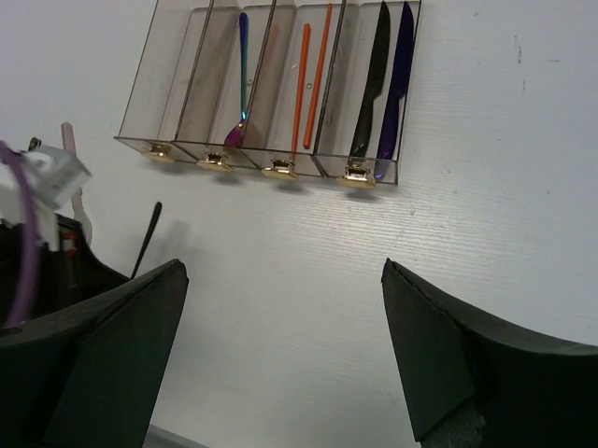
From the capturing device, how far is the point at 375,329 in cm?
36.3

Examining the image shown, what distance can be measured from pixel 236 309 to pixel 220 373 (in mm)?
71

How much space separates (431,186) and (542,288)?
0.456 ft

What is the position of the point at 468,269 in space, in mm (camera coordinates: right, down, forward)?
(163, 38, 351)

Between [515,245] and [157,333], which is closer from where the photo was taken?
[157,333]

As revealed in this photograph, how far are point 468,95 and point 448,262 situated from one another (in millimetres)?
180

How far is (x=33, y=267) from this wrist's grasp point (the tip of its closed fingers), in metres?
0.214

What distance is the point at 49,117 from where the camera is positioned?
543 millimetres

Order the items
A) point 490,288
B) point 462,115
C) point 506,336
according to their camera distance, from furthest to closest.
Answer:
point 462,115 → point 490,288 → point 506,336

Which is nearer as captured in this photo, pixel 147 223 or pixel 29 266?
pixel 29 266

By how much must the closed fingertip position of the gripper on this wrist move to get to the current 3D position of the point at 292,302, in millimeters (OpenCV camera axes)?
(0, 62, 242)

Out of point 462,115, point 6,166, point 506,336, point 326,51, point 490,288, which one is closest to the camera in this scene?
point 506,336

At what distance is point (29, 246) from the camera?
253 mm

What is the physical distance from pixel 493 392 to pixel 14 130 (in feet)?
2.322

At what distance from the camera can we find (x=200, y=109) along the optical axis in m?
0.471

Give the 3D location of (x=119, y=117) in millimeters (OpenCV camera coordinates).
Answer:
(-252, -157, 507)

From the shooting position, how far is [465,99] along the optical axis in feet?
1.261

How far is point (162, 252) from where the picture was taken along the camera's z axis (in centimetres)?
44.7

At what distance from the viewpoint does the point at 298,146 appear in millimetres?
426

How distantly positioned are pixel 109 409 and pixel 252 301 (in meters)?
0.315

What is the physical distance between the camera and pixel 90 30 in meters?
0.555

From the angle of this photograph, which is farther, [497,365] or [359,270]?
[359,270]

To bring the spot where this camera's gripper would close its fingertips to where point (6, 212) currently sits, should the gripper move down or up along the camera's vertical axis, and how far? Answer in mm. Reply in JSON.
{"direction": "up", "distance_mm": 29}

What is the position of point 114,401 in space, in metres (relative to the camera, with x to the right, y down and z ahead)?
(-0.047, 0.044, 0.093)

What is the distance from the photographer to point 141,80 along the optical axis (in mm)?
510

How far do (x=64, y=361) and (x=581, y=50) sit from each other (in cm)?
48.6

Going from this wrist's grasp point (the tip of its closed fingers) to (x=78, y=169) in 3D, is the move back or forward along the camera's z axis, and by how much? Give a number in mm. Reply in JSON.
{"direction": "forward", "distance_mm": 123}
